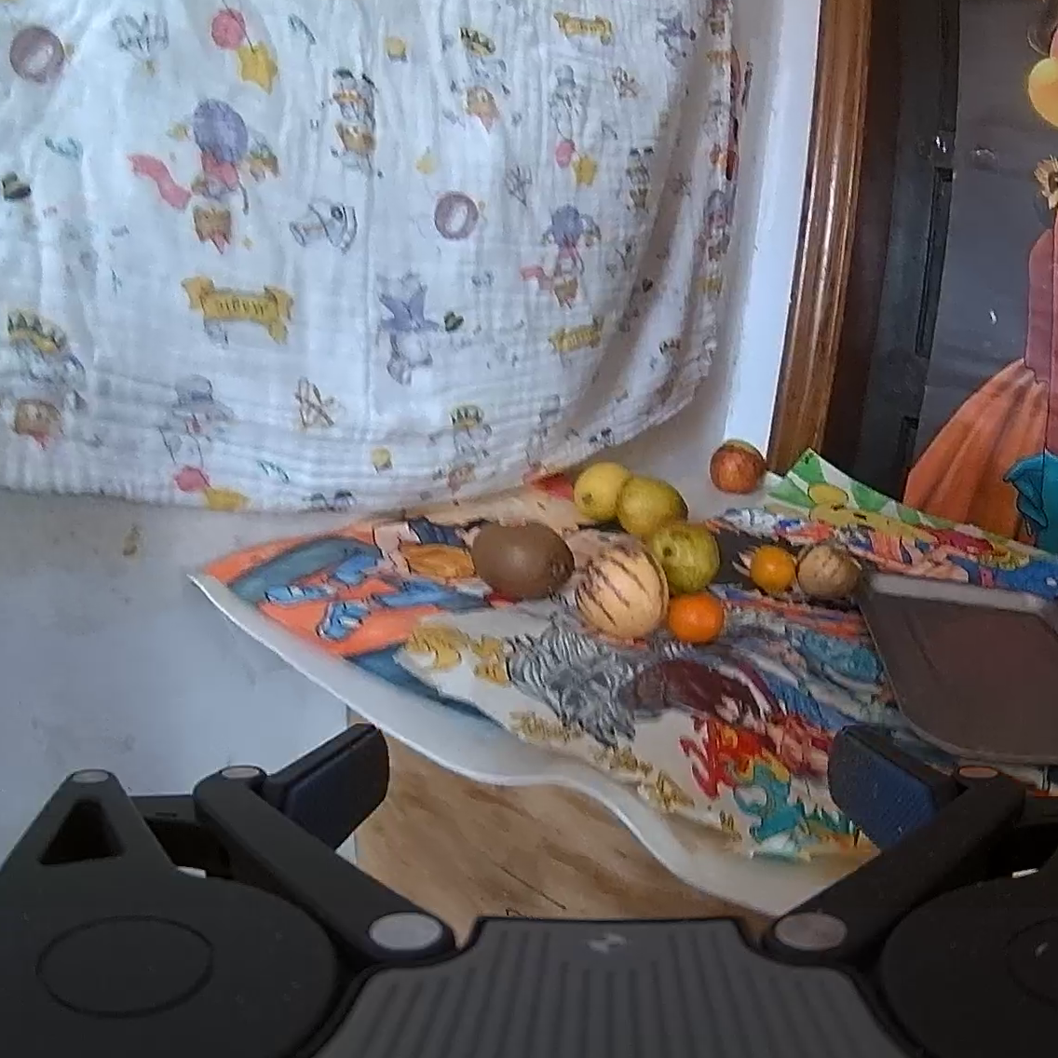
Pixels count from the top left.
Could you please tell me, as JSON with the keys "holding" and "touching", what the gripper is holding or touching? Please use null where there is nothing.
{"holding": null, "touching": null}
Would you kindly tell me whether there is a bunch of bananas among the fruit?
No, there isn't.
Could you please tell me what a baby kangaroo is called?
A joey
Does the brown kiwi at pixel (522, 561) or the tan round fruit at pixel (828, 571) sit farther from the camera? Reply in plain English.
The tan round fruit is further.
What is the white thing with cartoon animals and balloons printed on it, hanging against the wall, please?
A patterned cloth
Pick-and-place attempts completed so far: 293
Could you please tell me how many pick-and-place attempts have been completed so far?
So far, 293 pick-and-place attempts have been completed.
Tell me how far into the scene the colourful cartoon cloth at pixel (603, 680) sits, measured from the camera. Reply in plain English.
It's about 32.7 cm away.
